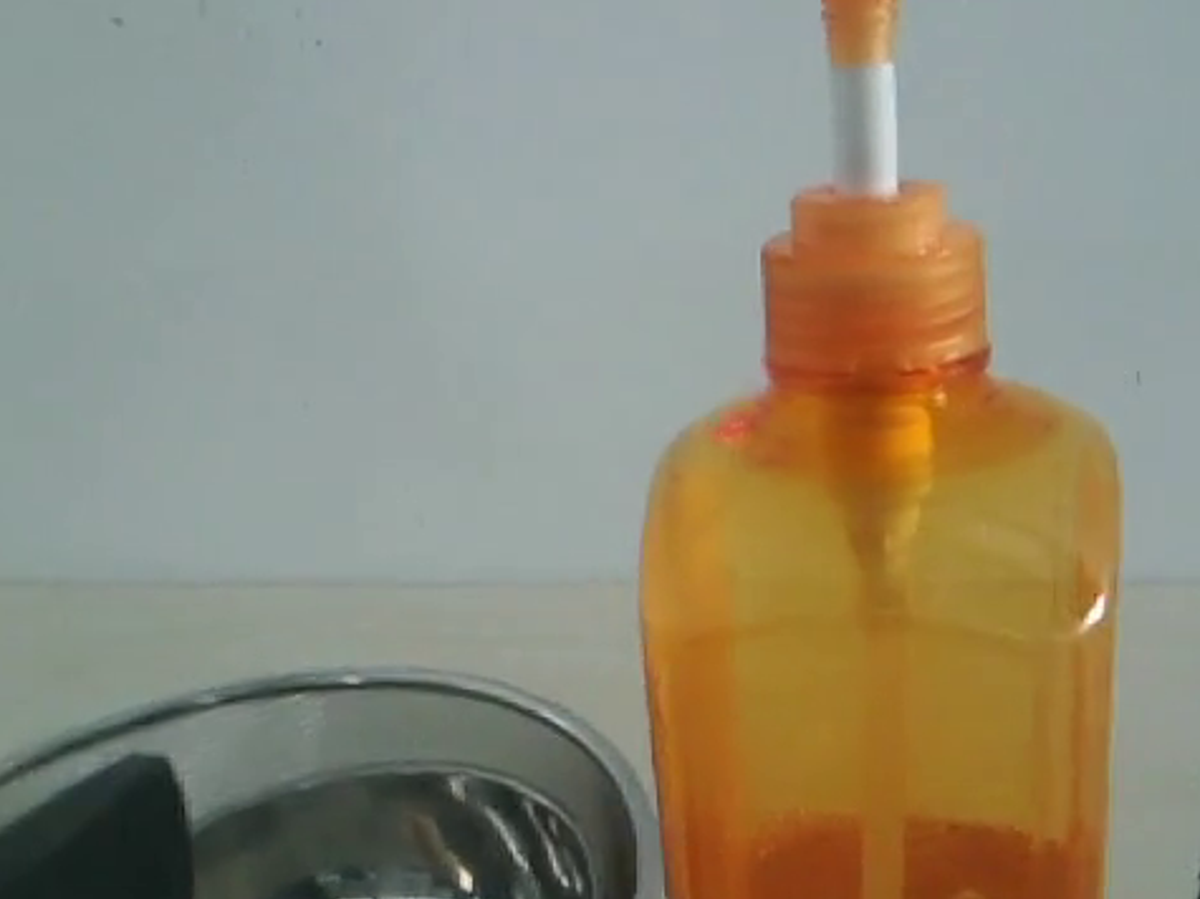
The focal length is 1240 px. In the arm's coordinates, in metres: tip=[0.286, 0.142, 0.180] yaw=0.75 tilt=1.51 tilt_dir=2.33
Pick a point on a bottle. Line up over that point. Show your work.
Bottle: pixel (880, 549)
Where the gripper would land: below the image
Offset right in the image ≈ 0.026 m
Offset up in the image ≈ 0.072 m
Image right, in the arm's axes = (cos(yaw), sin(yaw)) = (cos(0.75), sin(0.75)) = (0.732, 0.682)
Image up, in the arm's axes = (-sin(yaw), cos(yaw)) = (-0.682, 0.732)
Move = offset right × image right + offset up × image up = 0.026 × (0.732, 0.682) + 0.072 × (-0.682, 0.732) = (-0.030, 0.070) m
New position = tip + move = (0.286, 0.142) + (-0.030, 0.070) = (0.256, 0.212) m
Length of the move = √((-0.030)² + 0.070²) = 0.076 m
Lined up to begin with (within 0.02 m)? 0.076 ≥ 0.02, so no
